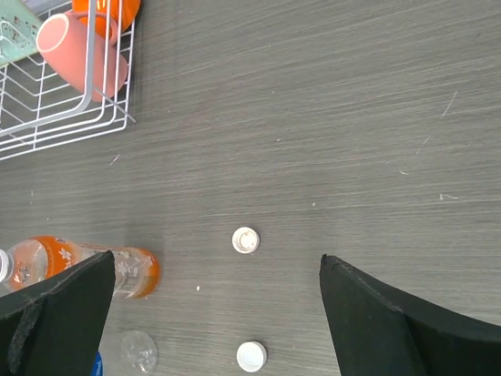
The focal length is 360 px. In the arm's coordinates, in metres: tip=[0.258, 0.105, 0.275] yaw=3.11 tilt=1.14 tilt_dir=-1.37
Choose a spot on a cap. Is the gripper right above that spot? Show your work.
Cap: at (250, 355)
Where the gripper would land: (329, 282)
Offset right in the image ≈ -0.086 m
Offset up in the image ≈ -0.078 m
Image right, in the arm's axes = (cos(yaw), sin(yaw)) = (cos(3.11), sin(3.11)) = (-1.000, 0.032)
Image up, in the arm's axes = (-sin(yaw), cos(yaw)) = (-0.032, -1.000)
Move = offset right × image right + offset up × image up = -0.086 × (-1.000, 0.032) + (-0.078) × (-0.032, -1.000) = (0.088, 0.075) m
Target = tip + move = (0.258, 0.105) + (0.088, 0.075) = (0.346, 0.180) m
Length of the move = √(0.088² + 0.075²) = 0.116 m
Lined up (within 0.02 m)? 0.116 ≥ 0.02, so no
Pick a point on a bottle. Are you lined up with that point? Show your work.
Bottle: at (40, 257)
Where the gripper would land: (329, 282)
Offset right in the image ≈ -0.220 m
Offset up in the image ≈ 0.018 m
Image right, in the arm's axes = (cos(yaw), sin(yaw)) = (cos(3.11), sin(3.11)) = (-1.000, 0.032)
Image up, in the arm's axes = (-sin(yaw), cos(yaw)) = (-0.032, -1.000)
Move = offset right × image right + offset up × image up = -0.220 × (-1.000, 0.032) + 0.018 × (-0.032, -1.000) = (0.219, -0.025) m
Target = tip + move = (0.258, 0.105) + (0.219, -0.025) = (0.477, 0.080) m
Length of the move = √(0.219² + (-0.025)²) = 0.220 m
Lined up (within 0.02 m)? 0.220 ≥ 0.02, so no
